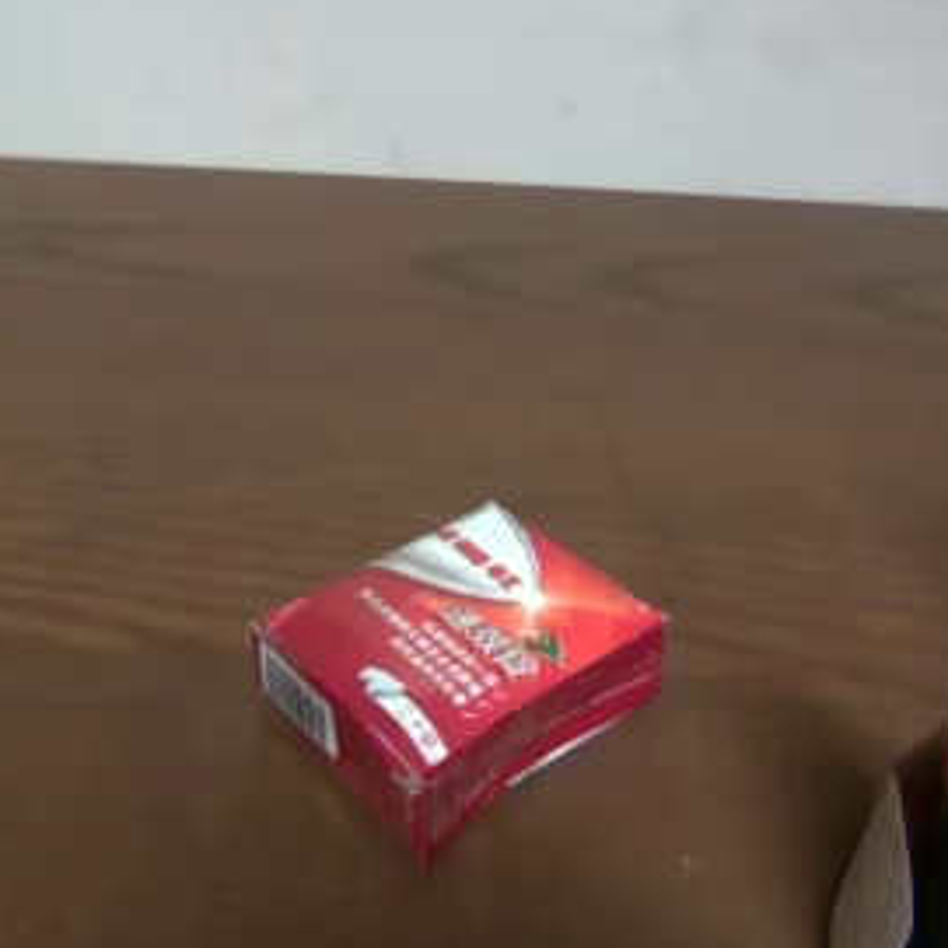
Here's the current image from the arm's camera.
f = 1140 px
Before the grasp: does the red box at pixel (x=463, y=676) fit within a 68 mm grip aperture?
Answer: No
